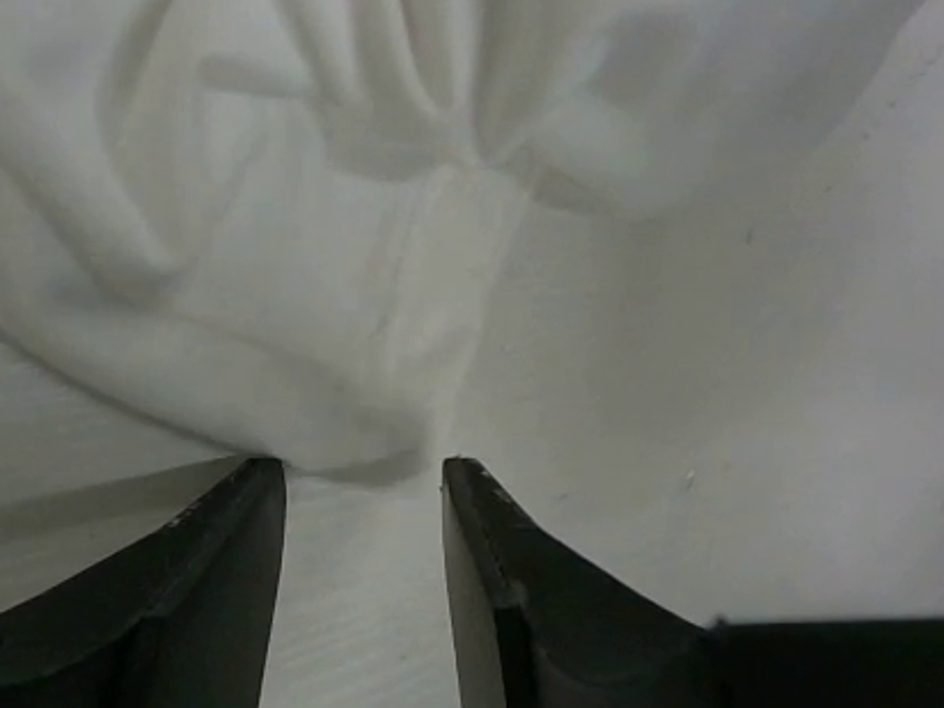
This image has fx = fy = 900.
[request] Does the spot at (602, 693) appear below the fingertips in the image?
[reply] Yes.
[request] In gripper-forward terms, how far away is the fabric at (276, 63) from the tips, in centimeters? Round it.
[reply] Roughly 3 centimeters.
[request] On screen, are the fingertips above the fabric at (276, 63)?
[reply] No.
